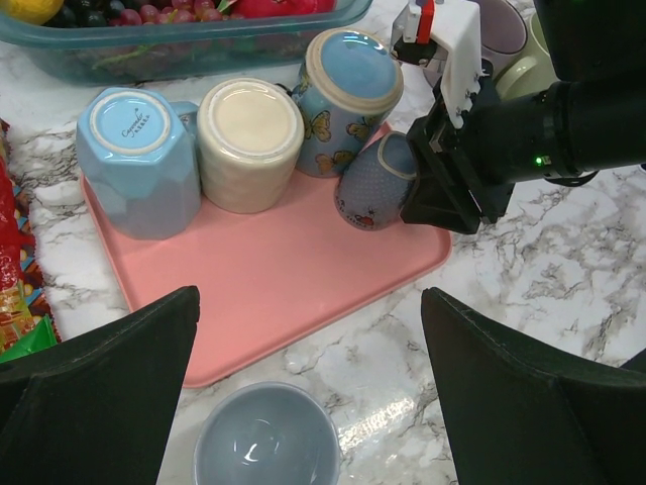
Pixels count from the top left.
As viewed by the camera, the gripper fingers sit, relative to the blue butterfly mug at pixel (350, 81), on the left.
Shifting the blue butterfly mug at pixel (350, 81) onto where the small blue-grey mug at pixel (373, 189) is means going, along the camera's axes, 2.4 cm to the right, 7.6 cm down and 5.2 cm forward.
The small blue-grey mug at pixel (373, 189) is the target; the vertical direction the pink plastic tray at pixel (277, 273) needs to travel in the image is up.
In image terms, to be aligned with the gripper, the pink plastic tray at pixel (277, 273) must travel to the right.
